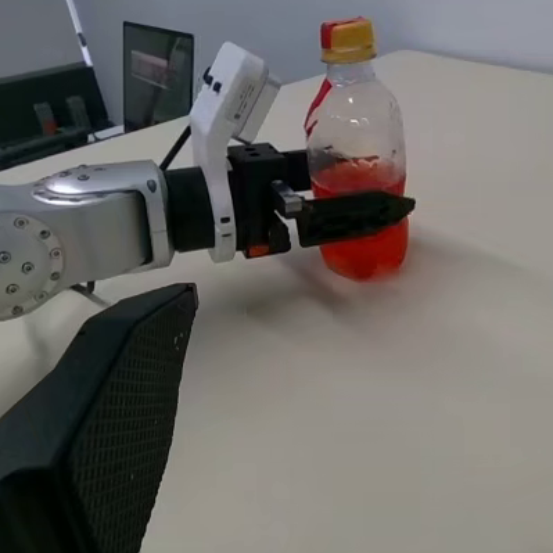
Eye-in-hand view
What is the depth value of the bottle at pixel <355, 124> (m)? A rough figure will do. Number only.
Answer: 0.30
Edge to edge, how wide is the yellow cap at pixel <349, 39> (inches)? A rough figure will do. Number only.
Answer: 1
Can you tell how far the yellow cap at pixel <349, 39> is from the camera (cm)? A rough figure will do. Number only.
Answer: 28
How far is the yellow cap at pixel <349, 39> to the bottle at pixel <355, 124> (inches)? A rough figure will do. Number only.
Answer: 2
